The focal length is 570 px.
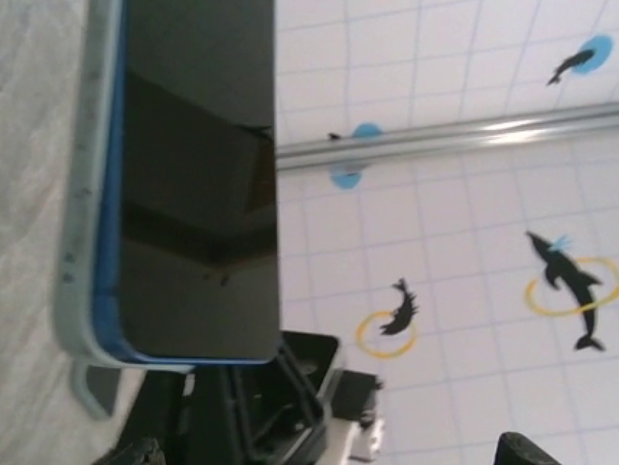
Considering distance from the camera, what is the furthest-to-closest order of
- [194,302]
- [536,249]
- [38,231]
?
1. [536,249]
2. [38,231]
3. [194,302]

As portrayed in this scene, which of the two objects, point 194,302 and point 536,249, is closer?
point 194,302

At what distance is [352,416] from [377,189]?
0.652 metres

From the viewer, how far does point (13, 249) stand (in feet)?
1.416

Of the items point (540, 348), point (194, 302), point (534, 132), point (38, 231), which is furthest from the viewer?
point (534, 132)

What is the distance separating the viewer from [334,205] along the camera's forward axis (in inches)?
34.04

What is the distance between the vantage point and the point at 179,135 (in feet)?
0.490

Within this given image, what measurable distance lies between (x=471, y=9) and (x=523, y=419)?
1.668 ft

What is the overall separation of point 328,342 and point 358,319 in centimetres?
52.5

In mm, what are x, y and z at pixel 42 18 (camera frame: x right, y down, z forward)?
(-245, -196, 534)

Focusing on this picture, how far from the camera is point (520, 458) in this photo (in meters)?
0.079

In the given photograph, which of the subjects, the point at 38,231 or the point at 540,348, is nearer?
the point at 38,231

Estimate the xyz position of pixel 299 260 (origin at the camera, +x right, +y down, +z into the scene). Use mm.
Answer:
(-14, 42, 831)

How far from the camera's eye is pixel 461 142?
862mm

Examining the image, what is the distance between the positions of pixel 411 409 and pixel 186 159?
0.645 meters

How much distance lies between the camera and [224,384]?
0.527 ft

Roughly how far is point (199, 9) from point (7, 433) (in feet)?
1.151

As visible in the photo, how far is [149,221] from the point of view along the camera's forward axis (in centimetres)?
13.5

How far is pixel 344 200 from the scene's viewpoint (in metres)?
0.867

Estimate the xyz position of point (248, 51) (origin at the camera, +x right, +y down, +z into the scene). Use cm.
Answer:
(-1.9, -5.7, 18.5)

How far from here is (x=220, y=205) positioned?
0.159 metres

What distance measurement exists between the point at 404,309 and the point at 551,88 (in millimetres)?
381

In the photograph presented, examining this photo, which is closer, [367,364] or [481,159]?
[367,364]
